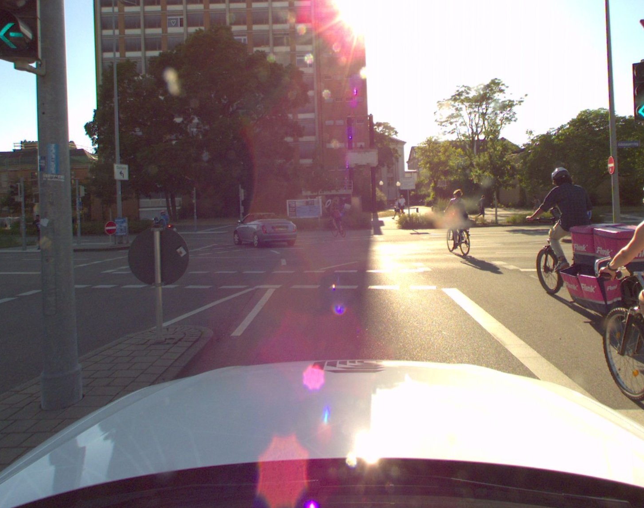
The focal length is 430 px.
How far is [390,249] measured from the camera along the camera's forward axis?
13775 millimetres

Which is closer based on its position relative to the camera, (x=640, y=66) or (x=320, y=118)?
(x=640, y=66)

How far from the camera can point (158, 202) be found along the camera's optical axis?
2238 inches

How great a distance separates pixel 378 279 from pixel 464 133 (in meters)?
59.0

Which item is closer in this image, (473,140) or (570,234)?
(570,234)

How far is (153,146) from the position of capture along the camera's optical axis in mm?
38359

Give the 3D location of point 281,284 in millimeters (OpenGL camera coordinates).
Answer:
(-733, -532, -8097)

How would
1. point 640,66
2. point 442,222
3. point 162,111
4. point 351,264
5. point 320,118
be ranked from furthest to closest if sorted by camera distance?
point 320,118, point 162,111, point 442,222, point 351,264, point 640,66

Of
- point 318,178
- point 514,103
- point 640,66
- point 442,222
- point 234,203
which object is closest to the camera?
point 640,66

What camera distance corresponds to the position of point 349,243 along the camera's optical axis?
17.4 m

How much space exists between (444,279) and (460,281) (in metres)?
0.30

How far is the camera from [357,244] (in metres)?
16.9

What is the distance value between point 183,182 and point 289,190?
1237cm

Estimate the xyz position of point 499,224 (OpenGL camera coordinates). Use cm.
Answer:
(1134, 184, -2703)

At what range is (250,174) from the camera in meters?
43.5

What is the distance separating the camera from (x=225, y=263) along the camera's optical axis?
39.0ft

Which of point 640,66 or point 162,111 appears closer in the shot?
point 640,66

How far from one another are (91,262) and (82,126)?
109 ft

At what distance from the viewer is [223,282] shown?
345 inches

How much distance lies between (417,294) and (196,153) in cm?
3632

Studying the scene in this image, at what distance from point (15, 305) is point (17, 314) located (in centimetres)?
84

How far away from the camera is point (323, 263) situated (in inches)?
424

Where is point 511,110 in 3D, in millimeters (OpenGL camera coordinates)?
(26977, 20118, -58100)
